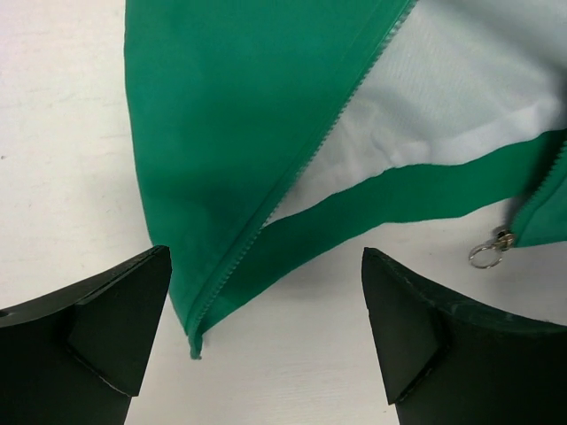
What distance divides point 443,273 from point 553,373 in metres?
0.216

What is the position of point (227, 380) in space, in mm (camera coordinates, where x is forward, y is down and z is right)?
(293, 139, -42)

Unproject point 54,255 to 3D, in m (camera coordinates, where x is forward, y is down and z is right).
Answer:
(0.244, 0.028, -0.158)

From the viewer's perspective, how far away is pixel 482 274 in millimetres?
249

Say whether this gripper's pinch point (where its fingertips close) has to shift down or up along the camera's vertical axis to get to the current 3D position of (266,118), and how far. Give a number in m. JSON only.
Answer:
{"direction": "up", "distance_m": 0.068}

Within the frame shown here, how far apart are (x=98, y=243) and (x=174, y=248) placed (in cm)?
6.5

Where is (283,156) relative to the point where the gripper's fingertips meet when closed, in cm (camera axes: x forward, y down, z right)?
(4.0, -4.9, 0.9)

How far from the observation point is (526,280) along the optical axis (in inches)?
9.86

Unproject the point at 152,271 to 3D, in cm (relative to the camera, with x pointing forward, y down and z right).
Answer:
(13.0, 2.1, -4.6)

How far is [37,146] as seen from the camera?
21.3cm

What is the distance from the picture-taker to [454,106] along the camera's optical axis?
0.188 meters

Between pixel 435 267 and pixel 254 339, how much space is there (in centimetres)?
14.7

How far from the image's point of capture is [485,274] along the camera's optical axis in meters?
0.249

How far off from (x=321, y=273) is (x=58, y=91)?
0.200 metres

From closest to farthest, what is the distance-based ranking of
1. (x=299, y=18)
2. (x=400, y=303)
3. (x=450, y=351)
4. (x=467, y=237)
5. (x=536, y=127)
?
(x=450, y=351) → (x=400, y=303) → (x=299, y=18) → (x=536, y=127) → (x=467, y=237)

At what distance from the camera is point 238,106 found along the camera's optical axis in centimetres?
18.2

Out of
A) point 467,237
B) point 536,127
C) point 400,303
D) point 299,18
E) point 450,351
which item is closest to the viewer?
point 450,351

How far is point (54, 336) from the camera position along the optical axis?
7.4cm

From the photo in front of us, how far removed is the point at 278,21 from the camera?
16.9 cm

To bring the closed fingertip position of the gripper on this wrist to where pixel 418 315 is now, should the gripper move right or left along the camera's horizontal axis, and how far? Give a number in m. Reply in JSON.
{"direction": "right", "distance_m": 0.041}

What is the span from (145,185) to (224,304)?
4.13 inches

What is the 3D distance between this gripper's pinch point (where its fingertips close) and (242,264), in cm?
9.2

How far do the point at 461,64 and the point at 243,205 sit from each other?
13.9 cm

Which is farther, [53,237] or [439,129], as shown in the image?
[53,237]

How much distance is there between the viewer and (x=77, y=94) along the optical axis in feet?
0.656

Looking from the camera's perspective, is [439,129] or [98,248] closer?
[439,129]

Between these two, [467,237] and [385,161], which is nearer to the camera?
[385,161]
